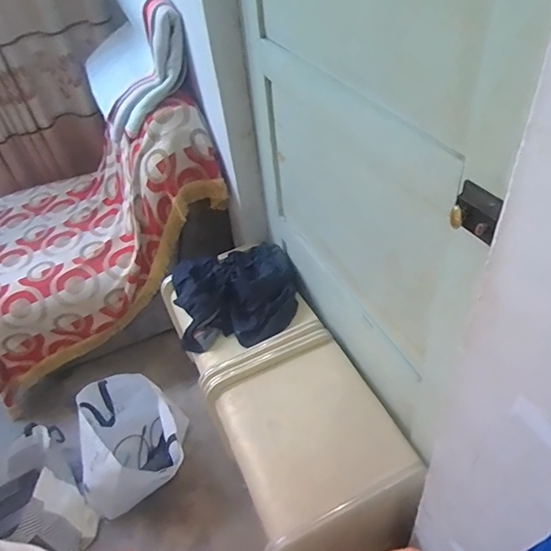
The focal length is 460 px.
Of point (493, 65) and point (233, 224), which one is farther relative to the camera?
point (233, 224)

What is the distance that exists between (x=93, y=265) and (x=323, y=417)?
101.2 centimetres

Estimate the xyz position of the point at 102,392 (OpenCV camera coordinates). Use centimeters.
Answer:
(-55.1, 37.5, 145.9)

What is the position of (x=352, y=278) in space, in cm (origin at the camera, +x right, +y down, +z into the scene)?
(20.0, 1.0, 117.9)

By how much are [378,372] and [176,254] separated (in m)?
0.90

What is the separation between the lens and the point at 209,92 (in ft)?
4.43

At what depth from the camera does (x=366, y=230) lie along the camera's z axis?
1050 mm

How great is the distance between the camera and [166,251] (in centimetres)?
160.6

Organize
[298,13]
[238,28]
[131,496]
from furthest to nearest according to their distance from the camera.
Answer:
[131,496] → [238,28] → [298,13]

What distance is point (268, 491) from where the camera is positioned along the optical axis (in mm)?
985

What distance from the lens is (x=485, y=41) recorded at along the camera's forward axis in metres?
0.52

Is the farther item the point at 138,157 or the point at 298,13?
the point at 138,157

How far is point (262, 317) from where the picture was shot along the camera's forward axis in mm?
1338

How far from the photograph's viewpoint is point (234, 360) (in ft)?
4.11

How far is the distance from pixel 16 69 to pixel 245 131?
3.749 ft

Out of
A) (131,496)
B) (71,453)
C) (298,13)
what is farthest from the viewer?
(71,453)

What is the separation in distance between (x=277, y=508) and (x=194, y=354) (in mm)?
501

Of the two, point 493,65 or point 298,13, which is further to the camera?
point 298,13

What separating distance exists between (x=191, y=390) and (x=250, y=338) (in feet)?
1.91

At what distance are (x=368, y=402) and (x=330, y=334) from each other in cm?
25.2

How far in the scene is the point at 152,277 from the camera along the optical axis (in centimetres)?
165.7

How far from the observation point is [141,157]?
1.47 m

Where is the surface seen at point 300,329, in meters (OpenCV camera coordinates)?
(0.073, 0.157, 1.305)
